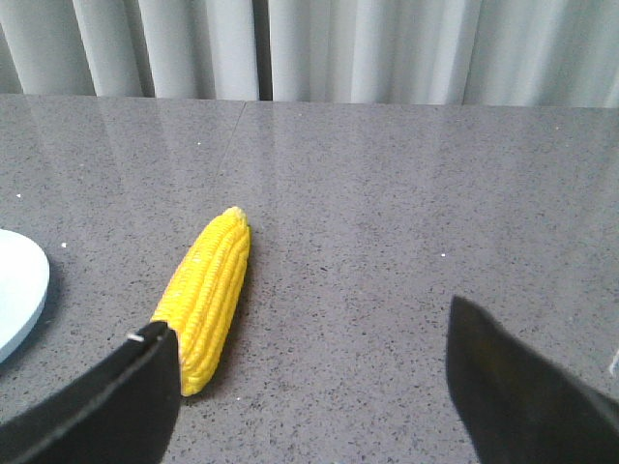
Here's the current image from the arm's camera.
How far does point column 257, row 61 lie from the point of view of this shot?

67.4 centimeters.

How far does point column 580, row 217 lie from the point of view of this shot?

46.3 centimeters.

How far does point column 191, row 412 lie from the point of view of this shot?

29.6 centimeters.

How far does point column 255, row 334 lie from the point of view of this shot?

34.5 centimeters.

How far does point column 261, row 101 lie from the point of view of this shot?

70.7 centimeters.

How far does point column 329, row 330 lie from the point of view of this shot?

34.9 centimeters.

